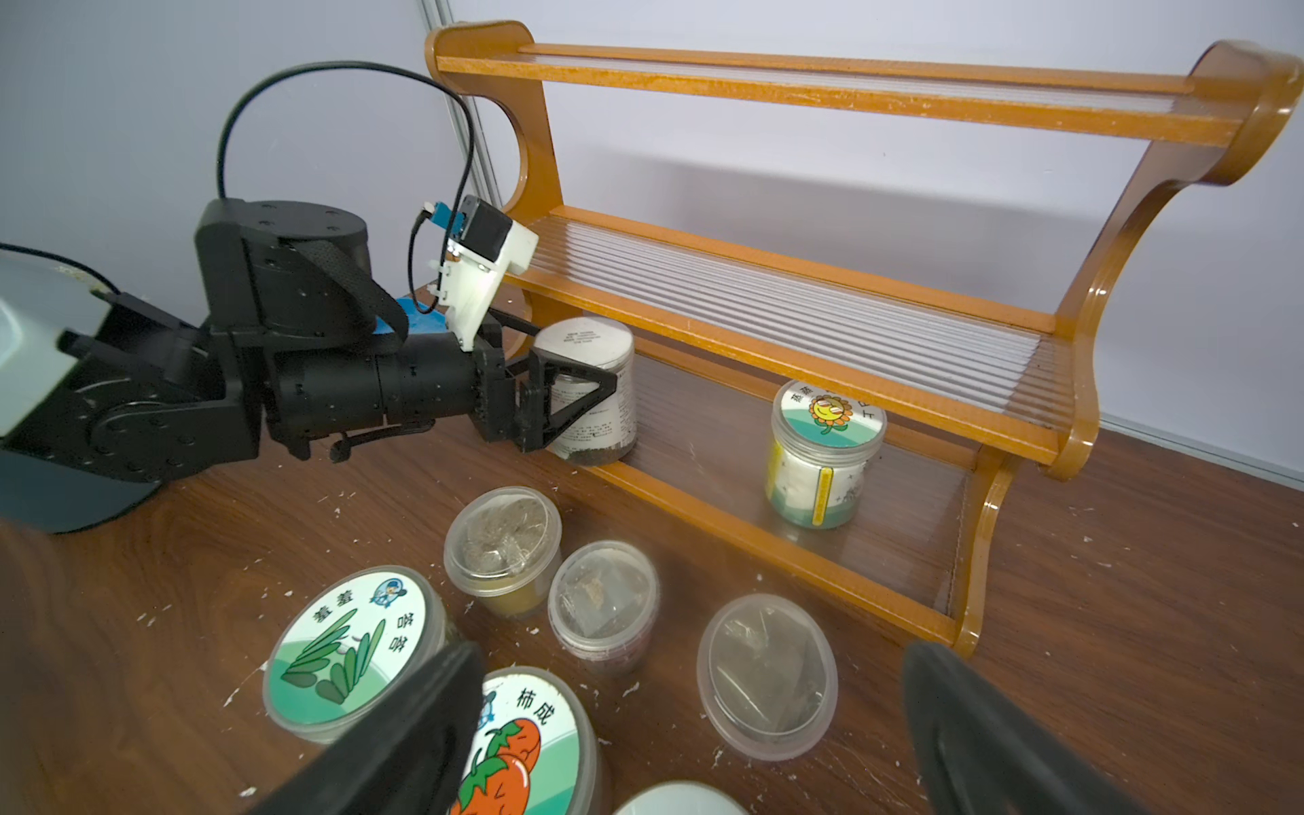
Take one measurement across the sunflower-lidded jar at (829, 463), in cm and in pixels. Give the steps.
True size ~ 7.1 cm
Opposite edges: (771, 445), (864, 475)
Size in pixels = sqrt((864 - 771)**2 + (475 - 445)**2) = 98 px
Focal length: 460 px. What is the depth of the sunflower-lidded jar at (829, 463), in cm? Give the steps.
Depth = focal length * true size / size in pixels = 460 * 7.1 / 98 = 33.3 cm
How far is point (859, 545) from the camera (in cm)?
38.0
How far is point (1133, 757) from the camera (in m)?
0.28
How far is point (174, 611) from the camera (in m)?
0.36
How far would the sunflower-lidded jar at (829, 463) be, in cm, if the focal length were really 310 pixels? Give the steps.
Depth = focal length * true size / size in pixels = 310 * 7.1 / 98 = 22.5 cm
